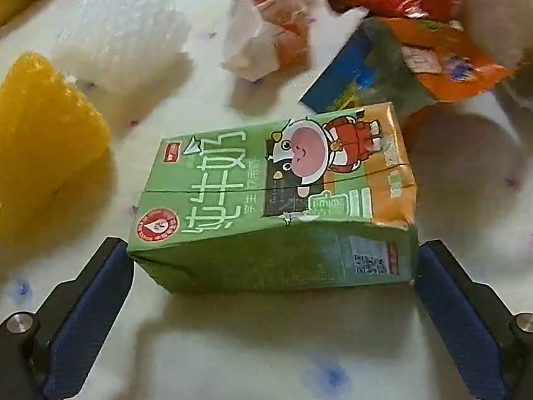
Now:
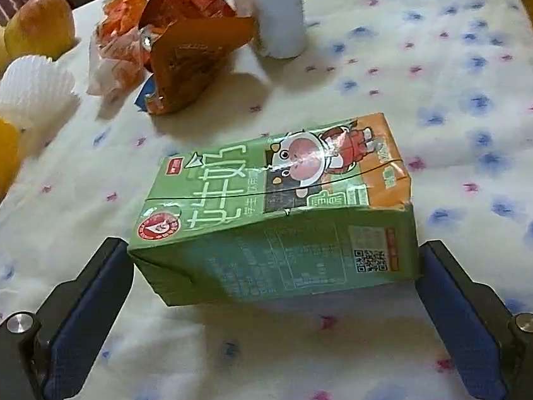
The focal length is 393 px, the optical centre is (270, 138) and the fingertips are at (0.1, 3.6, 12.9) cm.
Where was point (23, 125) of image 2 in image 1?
[99, 84]
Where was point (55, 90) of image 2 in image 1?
[158, 44]
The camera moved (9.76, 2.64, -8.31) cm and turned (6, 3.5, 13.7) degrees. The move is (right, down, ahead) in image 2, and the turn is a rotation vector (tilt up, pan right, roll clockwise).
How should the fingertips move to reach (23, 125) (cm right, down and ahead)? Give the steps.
In image 1: (99, 84)
Lens distortion: too large to triangulate
Depth ≈ 28.2 cm
Right of the camera ≈ -20.8 cm
Down from the camera ≈ -1.1 cm
From the fingertips = (right, down, depth) - fingertips = (-20.8, -1.1, 28.2) - (0.1, 3.6, 12.9) = (-20.9, -4.7, 15.3) cm
Would closing now pinch that exact spot? no
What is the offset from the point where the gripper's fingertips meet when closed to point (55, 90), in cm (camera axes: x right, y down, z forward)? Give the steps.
In image 1: (158, 44)
Lens distortion: too large to triangulate
Depth ≈ 29.1 cm
Right of the camera ≈ -18.0 cm
Down from the camera ≈ -4.0 cm
From the fingertips = (right, down, depth) - fingertips = (-18.0, -4.0, 29.1) - (0.1, 3.6, 12.9) = (-18.1, -7.6, 16.2) cm
Would closing now pinch that exact spot? no
